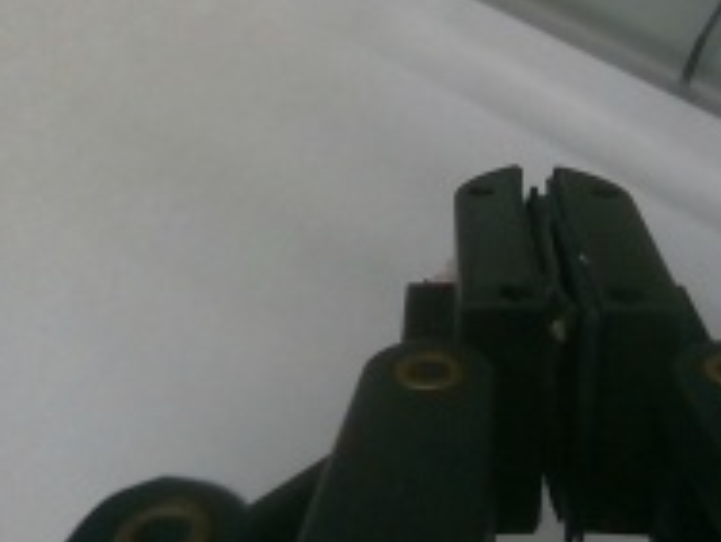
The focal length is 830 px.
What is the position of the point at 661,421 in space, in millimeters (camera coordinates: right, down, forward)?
(27, 13, 72)

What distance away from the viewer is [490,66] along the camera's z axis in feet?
0.594

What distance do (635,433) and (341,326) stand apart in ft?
0.300

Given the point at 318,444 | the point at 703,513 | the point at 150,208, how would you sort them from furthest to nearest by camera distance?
the point at 150,208
the point at 318,444
the point at 703,513

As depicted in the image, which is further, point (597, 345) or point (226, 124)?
point (226, 124)

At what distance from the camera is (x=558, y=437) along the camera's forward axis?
0.270 feet

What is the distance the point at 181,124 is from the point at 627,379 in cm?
13.4

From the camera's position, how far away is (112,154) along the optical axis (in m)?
0.184

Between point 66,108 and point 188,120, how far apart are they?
28mm

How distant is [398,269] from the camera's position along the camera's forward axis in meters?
0.166

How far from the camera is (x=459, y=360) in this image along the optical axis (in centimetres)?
7.5

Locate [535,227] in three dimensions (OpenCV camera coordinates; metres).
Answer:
(0.021, -0.005, 0.095)

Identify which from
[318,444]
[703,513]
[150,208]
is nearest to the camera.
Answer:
[703,513]

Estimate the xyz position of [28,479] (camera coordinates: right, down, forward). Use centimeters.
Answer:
(-5.9, 3.7, 16.1)

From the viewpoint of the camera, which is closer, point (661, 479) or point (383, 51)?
point (661, 479)

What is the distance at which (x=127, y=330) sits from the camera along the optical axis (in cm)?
16.9

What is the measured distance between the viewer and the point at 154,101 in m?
0.188

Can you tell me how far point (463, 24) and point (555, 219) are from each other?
4.15 inches

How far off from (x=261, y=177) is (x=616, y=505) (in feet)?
0.382

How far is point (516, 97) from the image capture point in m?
0.177

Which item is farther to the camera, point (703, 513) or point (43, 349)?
point (43, 349)

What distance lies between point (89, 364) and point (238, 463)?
36 millimetres

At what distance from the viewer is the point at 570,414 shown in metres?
0.081
